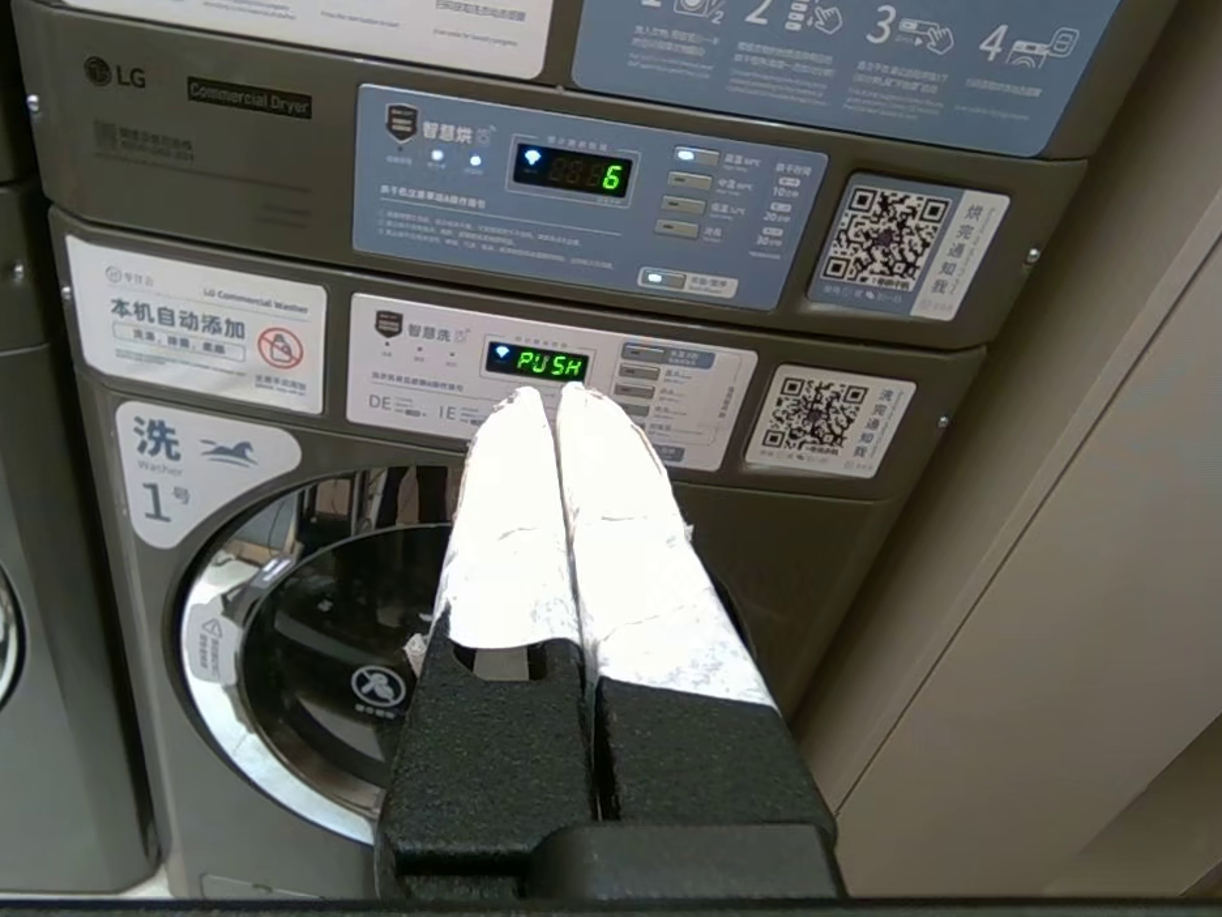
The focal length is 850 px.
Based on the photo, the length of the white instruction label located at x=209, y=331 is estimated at 18.4 cm.
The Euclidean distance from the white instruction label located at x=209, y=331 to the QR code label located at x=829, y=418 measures 44.9 cm.
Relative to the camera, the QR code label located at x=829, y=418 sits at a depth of 61.6 cm.
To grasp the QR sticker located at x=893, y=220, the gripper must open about 6.5 cm.
